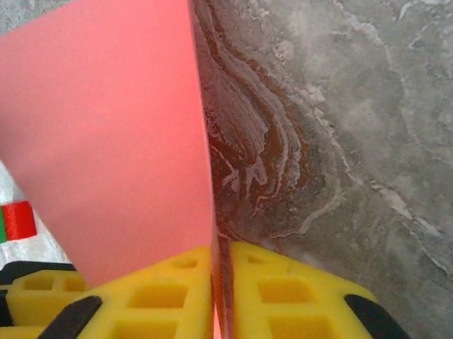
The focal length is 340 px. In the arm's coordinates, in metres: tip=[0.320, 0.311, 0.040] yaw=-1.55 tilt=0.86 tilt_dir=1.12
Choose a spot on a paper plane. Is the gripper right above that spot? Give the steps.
Paper plane: pixel (106, 123)
Spot straight below the gripper: (270, 237)
Offset right in the image ≈ -0.043 m
Offset up in the image ≈ 0.037 m
Image right, in the arm's axes = (cos(yaw), sin(yaw)) = (cos(-1.55), sin(-1.55)) = (0.021, -1.000)
Image up, in the arm's axes = (-sin(yaw), cos(yaw)) = (1.000, 0.021)
Move = offset right × image right + offset up × image up = -0.043 × (0.021, -1.000) + 0.037 × (1.000, 0.021) = (0.036, 0.044) m
Goal = tip + move = (0.320, 0.311) + (0.036, 0.044) = (0.356, 0.355) m
Distance to move = √(0.036² + 0.044²) = 0.057 m
Lined up (within 0.02 m)? 0.057 ≥ 0.02, so no
